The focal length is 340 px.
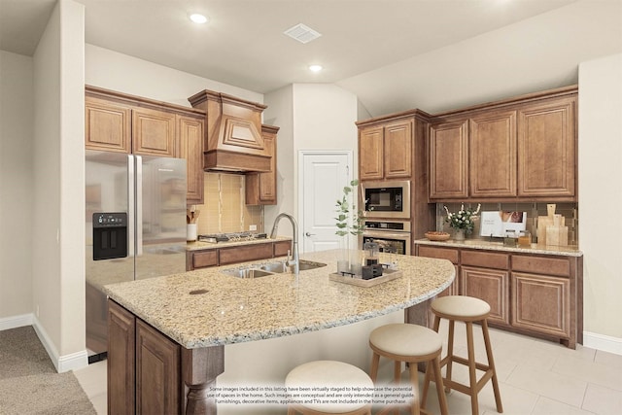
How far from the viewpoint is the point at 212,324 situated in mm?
1261

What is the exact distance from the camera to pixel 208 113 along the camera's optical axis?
3.96 metres

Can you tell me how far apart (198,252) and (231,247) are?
0.39 meters

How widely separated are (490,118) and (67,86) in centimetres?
414

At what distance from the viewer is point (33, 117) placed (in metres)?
3.82

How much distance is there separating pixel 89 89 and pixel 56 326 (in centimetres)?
205

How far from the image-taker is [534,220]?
3893 millimetres

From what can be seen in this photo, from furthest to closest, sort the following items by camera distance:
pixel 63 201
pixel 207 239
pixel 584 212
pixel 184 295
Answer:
pixel 207 239, pixel 584 212, pixel 63 201, pixel 184 295

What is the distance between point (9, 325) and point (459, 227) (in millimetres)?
5185

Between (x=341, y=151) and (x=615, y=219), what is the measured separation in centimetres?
300

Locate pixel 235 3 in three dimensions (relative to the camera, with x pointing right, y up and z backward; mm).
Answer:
(-626, 1695, -2854)

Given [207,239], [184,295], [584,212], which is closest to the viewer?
[184,295]

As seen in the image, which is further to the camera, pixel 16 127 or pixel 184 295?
pixel 16 127

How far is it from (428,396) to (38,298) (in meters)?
3.85

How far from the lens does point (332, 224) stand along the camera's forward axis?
470 centimetres

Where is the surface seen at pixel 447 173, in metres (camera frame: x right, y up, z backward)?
(1.70, 0.42, -4.27)

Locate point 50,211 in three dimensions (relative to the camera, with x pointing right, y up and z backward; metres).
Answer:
(-2.28, -0.03, -3.00)

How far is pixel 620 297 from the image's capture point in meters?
3.07

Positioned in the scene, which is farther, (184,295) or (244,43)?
(244,43)

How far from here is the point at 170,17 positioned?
10.0 ft

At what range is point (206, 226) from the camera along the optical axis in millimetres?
4418

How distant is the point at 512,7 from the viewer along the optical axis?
2883 millimetres
